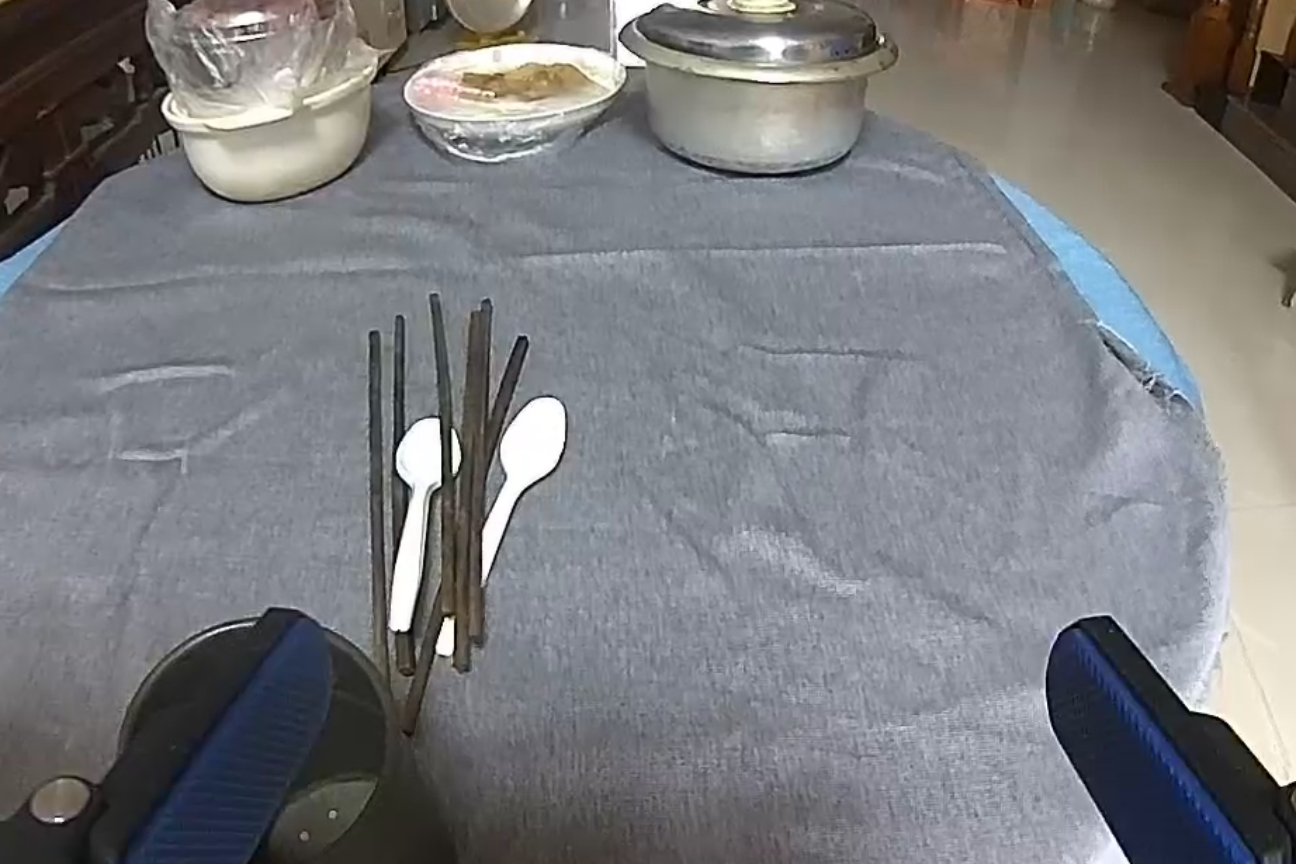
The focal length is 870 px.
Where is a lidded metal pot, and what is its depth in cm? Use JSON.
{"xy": [761, 84], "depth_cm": 59.1}
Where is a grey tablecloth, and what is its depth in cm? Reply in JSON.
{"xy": [740, 499], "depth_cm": 39.3}
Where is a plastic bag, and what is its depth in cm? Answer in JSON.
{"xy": [274, 62], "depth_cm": 55.0}
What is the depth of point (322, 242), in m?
0.563
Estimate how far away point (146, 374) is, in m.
0.446
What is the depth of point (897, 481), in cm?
40.4
